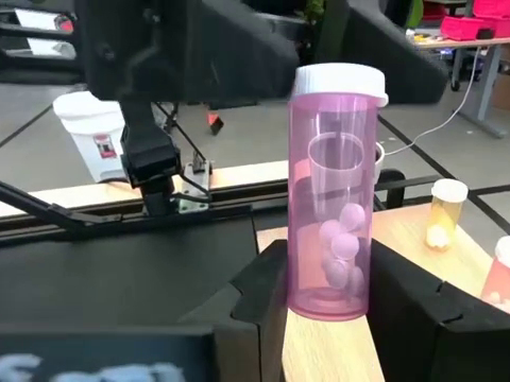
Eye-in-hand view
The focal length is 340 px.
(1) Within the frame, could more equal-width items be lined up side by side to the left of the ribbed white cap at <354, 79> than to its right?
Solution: yes
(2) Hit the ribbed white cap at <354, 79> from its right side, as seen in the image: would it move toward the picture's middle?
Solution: yes
